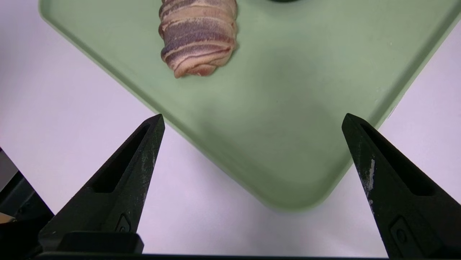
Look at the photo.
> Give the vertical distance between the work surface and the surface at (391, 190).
0.110 meters.
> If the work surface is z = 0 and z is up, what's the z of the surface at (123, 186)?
0.131 meters.
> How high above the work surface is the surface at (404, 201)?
0.115 meters.
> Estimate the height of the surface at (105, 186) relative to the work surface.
0.129 meters.
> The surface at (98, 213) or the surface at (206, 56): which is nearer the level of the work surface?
The surface at (206, 56).
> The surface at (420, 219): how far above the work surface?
0.121 meters.
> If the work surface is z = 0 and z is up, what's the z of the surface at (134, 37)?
0.000 meters.
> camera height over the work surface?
0.198 meters.
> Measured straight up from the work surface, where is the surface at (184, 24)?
0.045 meters.
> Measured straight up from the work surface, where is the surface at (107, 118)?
0.000 meters.
